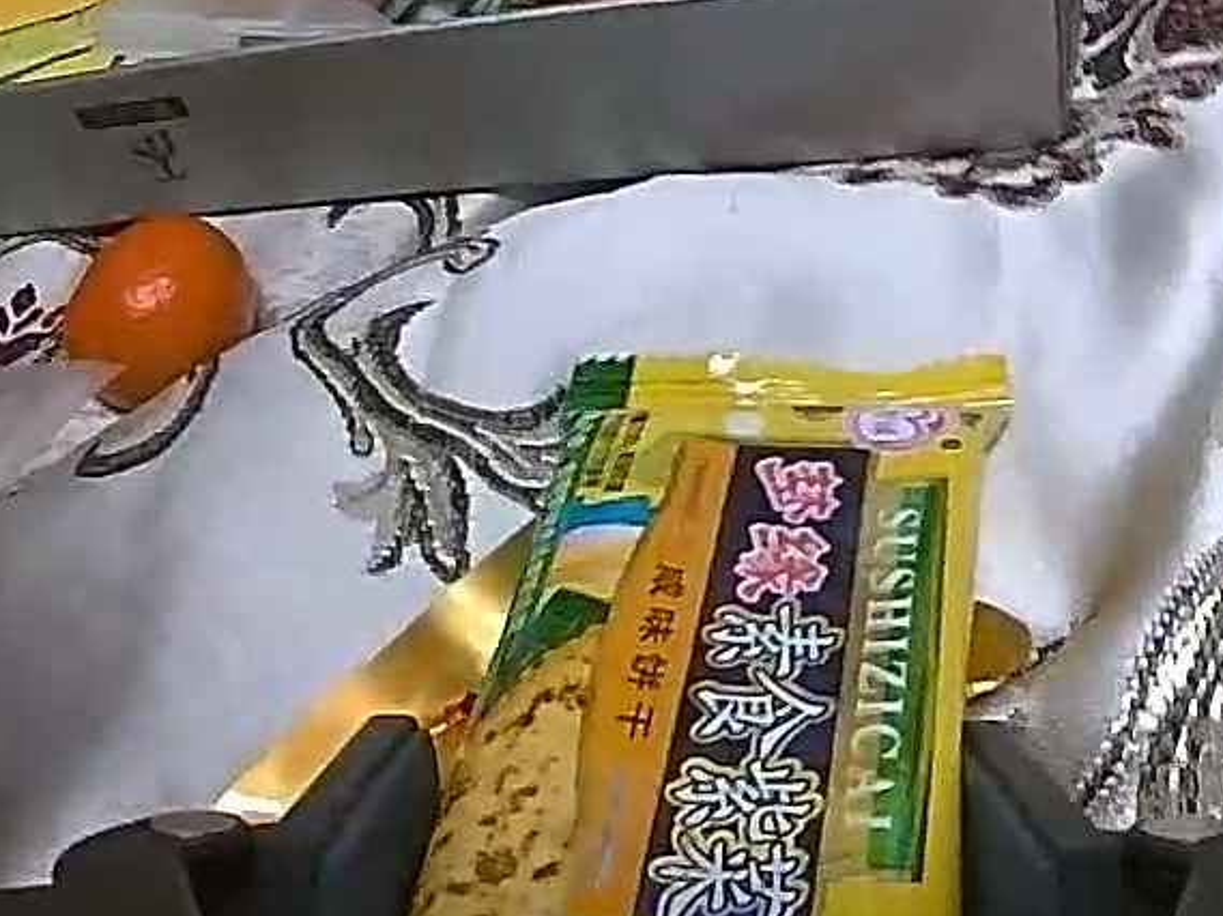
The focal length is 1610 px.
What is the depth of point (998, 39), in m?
0.250
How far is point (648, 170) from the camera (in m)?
0.279
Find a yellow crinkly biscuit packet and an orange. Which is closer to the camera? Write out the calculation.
Yellow crinkly biscuit packet: at (688, 886), depth ≈ 12.5 cm
Orange: at (162, 295), depth ≈ 25.4 cm
Depths: 12.5 < 25.4
Closer to the camera: yellow crinkly biscuit packet
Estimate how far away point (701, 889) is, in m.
0.125
